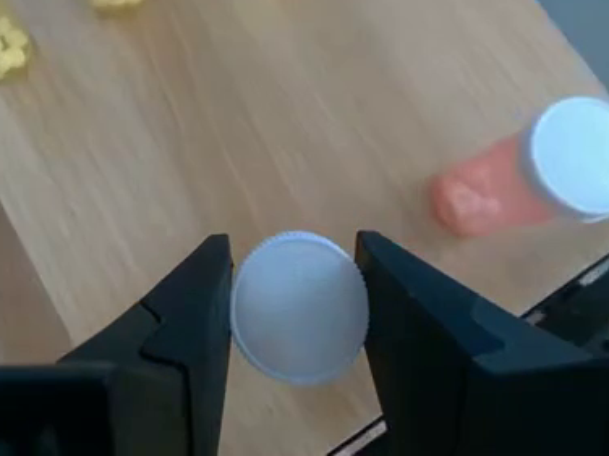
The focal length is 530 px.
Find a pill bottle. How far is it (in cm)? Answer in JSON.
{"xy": [566, 170], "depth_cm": 10.9}
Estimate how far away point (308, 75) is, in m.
0.18
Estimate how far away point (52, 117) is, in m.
0.17
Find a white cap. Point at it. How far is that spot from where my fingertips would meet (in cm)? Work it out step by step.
Where the fingertips would meet: pixel (297, 254), depth ≈ 10.9 cm
White cap: pixel (298, 311), depth ≈ 9.2 cm
Forward = object depth - fingertip depth = 9.2 - 10.9 = -1.7 cm
Right of the fingertips ≈ -0.1 cm
Down from the fingertips ≈ 0.7 cm
Total distance = √(forward² + right² + down²) = √((-1.7)² + (-0.1)² + 0.7²) = 1.8 cm
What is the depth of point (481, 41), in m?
0.19
